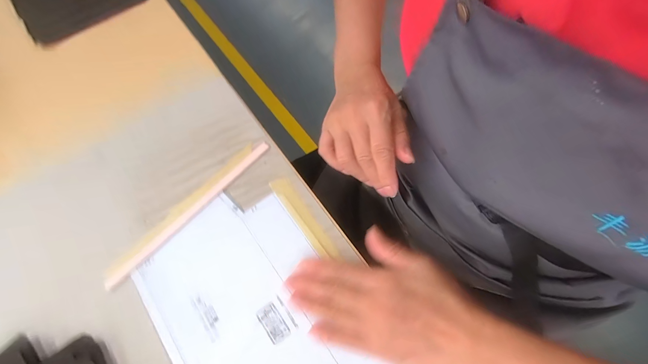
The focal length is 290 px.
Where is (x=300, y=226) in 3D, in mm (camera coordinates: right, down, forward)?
(-26, 48, 312)

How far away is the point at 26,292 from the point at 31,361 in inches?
2.75

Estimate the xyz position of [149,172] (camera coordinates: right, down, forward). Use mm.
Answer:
(-200, -11, 331)

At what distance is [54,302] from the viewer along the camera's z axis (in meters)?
0.288

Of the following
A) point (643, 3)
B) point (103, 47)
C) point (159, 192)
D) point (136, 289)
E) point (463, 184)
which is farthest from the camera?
point (103, 47)

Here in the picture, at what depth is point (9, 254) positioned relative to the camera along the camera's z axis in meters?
0.302

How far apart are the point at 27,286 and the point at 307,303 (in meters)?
0.285

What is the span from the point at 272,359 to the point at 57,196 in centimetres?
29.8

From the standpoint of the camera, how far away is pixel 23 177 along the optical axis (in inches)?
13.43

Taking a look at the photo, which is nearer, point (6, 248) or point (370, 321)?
point (370, 321)

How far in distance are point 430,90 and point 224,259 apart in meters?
0.259

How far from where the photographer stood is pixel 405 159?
0.282 meters

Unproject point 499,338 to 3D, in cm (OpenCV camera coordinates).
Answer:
(13.2, 11.8, 21.7)

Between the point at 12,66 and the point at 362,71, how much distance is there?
48.8 centimetres

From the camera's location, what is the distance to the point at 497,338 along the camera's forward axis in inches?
8.56

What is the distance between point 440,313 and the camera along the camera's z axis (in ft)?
0.782

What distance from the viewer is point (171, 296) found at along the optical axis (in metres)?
0.288

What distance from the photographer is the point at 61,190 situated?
0.327 meters

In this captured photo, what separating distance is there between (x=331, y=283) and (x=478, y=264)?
16.6cm

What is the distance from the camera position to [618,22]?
0.150 meters

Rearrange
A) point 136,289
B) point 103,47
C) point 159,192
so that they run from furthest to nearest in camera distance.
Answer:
1. point 103,47
2. point 159,192
3. point 136,289

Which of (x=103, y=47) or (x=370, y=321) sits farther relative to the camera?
(x=103, y=47)
